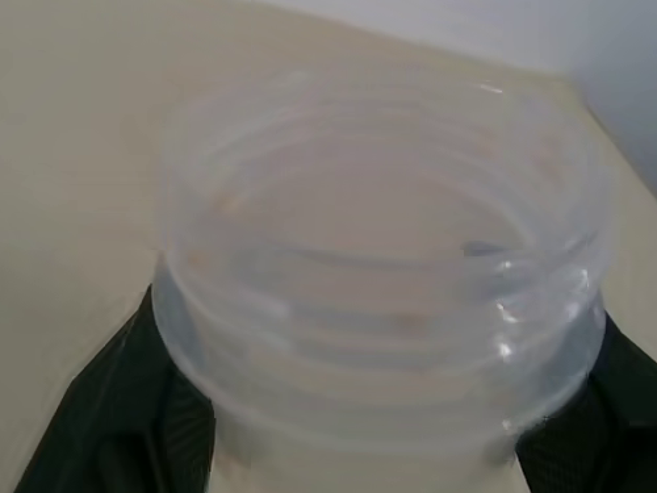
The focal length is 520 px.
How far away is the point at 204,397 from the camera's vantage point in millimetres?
68

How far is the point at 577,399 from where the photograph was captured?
6.9cm

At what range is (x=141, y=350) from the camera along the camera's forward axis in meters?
0.067

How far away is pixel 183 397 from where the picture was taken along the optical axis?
0.064 m

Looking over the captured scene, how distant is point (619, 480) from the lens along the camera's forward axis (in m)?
0.066

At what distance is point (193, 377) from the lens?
0.220ft

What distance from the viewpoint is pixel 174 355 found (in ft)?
0.219
